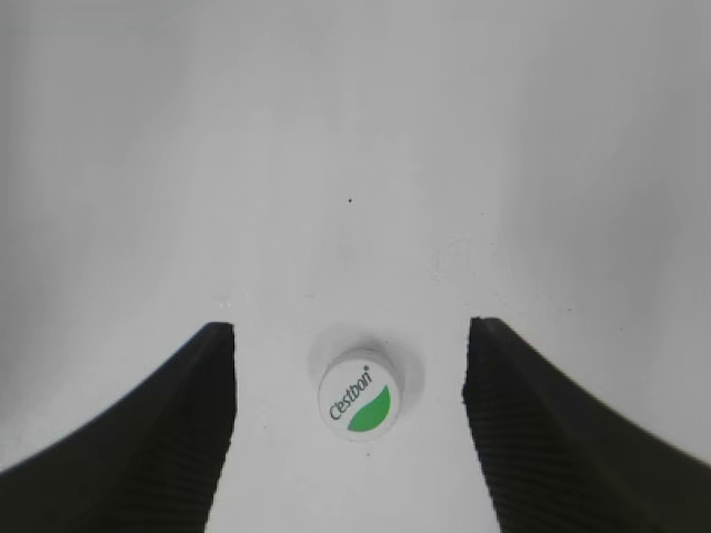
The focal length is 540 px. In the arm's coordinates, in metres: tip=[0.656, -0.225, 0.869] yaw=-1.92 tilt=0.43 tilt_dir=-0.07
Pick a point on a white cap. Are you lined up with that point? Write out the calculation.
White cap: at (359, 391)
Where the gripper would land: (377, 310)
Gap right in the image ≈ -0.006 m
Gap up in the image ≈ -0.029 m
Image right, in the arm's axes = (cos(yaw), sin(yaw)) = (cos(-1.92), sin(-1.92)) = (-0.342, -0.940)
Image up, in the arm's axes = (-sin(yaw), cos(yaw)) = (0.940, -0.342)
Move = gap right × image right + gap up × image up = -0.006 × (-0.342, -0.940) + (-0.029) × (0.940, -0.342) = (-0.025, 0.016) m
New position = tip + move = (0.656, -0.225) + (-0.025, 0.016) = (0.631, -0.209) m
Length of the move = √((-0.025)² + 0.016²) = 0.030 m
Lined up (within 0.02 m)? 0.030 ≥ 0.02, so no
